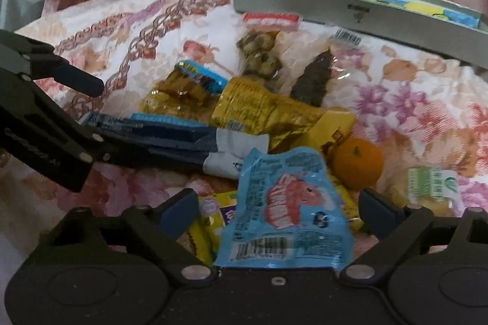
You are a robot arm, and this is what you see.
the small orange grip opening: 1.5 inches
Euclidean distance the grey tray at (486, 46) to the light-blue snack packet at (289, 222): 10.0 inches
depth of the small orange: 7.2 inches
